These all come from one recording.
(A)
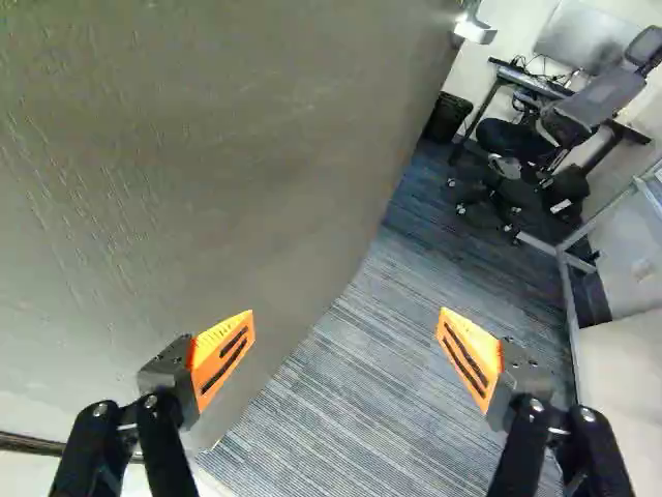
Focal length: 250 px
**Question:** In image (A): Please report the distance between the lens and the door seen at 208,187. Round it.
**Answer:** Approximately 0.2 metres.

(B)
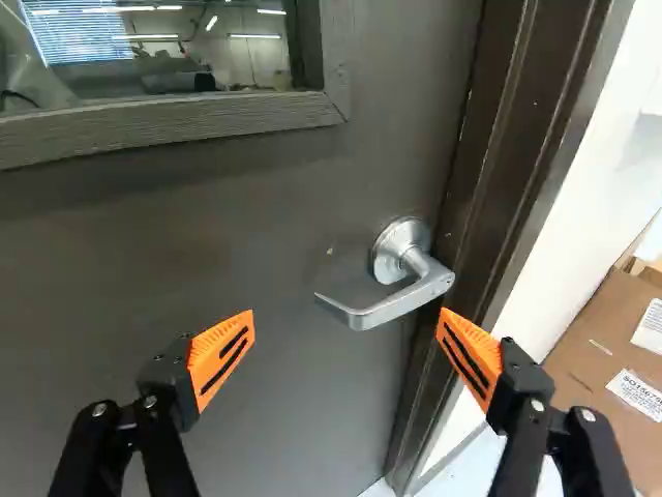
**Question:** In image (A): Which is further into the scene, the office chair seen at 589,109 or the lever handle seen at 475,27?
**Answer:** It's the office chair.

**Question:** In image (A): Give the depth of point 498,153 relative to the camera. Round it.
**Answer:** 1.6 metres or so.

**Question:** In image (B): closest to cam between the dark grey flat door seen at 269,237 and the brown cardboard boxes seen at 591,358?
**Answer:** The dark grey flat door, I think.

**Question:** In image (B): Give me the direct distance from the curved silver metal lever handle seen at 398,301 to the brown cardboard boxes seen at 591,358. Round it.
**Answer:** Approximately 1.0 metres.

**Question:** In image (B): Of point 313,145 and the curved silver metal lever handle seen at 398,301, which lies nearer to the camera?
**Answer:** Point 313,145 is closer to the camera.

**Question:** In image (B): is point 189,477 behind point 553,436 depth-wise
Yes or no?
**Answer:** No

